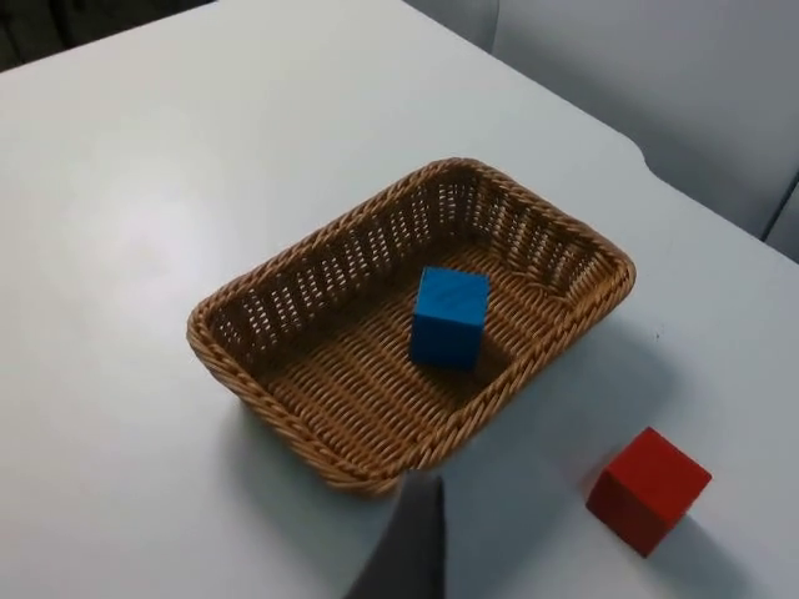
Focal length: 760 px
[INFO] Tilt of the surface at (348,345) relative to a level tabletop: 0 deg
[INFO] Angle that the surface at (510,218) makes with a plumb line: 11 deg
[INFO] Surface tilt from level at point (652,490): 1 deg
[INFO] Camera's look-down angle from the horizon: 48 deg
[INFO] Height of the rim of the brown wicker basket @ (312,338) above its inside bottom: 6.1 cm
